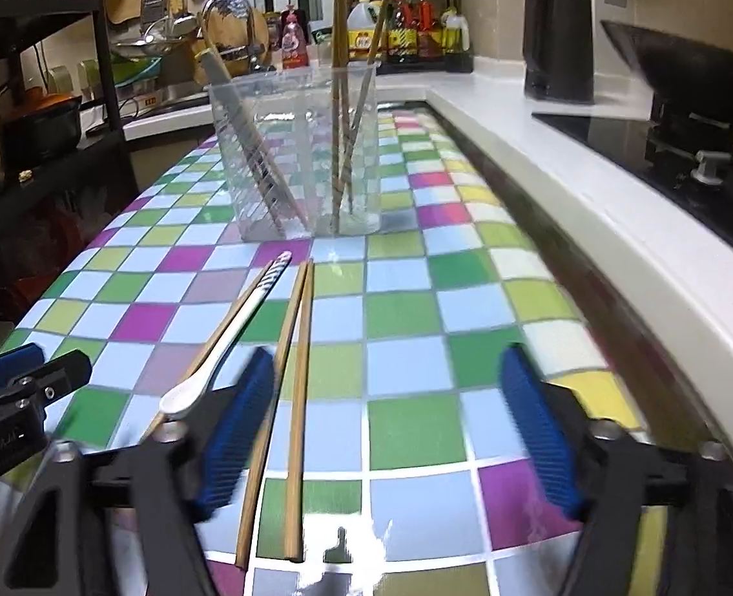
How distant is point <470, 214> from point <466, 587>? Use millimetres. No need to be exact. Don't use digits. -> three hundred twenty-five millimetres
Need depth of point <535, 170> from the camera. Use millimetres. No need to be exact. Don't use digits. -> three hundred forty-eight millimetres
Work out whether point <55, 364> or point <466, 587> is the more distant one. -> point <55, 364>
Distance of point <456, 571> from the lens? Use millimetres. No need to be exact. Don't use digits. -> one hundred thirty-four millimetres
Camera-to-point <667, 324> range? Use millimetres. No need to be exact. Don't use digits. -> one hundred eighty-five millimetres
